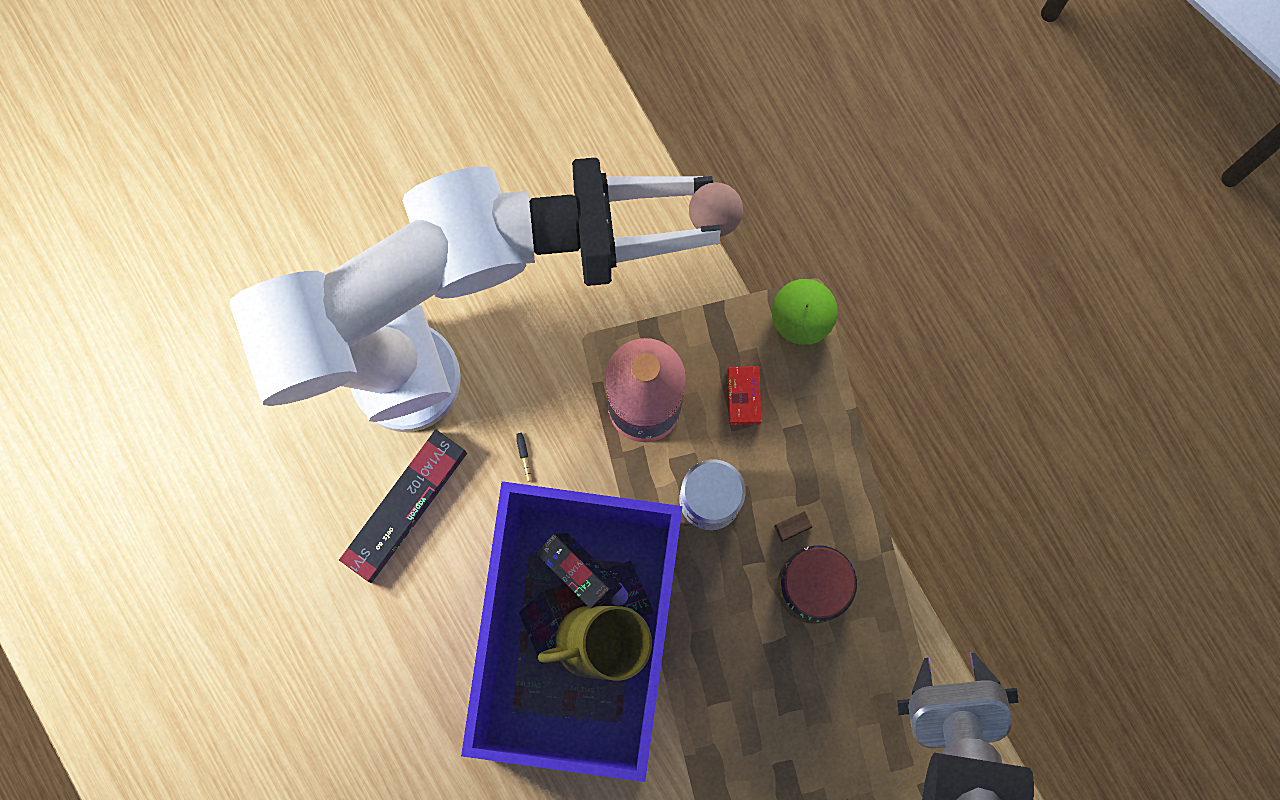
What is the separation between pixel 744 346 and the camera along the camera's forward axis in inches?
101.83

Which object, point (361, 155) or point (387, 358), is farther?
point (361, 155)

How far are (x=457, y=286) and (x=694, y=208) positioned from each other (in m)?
0.258

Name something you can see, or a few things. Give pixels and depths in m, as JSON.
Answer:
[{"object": "block", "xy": [793, 526], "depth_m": 2.530}, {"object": "jar", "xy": [817, 584], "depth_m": 2.451}]

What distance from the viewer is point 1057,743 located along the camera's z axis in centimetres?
319.8

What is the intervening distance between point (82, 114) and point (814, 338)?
93.7cm

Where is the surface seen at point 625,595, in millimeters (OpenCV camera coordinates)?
(-16, 221, 2425)

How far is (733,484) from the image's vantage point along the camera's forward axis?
2453 mm

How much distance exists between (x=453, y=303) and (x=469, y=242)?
426mm

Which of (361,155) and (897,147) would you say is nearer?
(361,155)

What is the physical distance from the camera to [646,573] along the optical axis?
8.353 ft

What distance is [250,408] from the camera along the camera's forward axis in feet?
8.450

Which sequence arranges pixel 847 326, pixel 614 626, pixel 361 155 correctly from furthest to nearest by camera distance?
pixel 847 326 → pixel 361 155 → pixel 614 626

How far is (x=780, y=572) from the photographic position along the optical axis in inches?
99.15

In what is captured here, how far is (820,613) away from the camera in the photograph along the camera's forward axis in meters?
2.447

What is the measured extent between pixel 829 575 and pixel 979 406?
2.918 ft

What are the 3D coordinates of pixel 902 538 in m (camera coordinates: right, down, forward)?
(0.397, 0.210, 3.240)

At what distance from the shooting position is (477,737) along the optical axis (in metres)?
2.363
